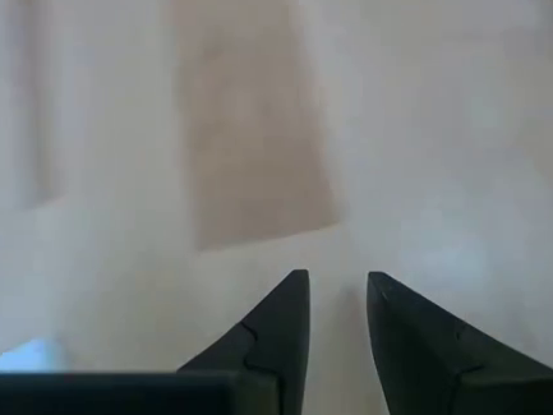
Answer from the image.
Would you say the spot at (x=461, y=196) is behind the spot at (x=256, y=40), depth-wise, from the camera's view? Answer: No
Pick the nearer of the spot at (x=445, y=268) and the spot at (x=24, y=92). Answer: The spot at (x=445, y=268)
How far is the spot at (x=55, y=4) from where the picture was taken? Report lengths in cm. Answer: 15 centimeters
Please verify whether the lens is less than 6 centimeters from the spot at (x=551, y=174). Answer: No
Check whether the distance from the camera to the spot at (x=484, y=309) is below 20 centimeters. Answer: Yes
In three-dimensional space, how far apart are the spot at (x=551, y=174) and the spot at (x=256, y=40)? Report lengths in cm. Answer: 10 centimeters
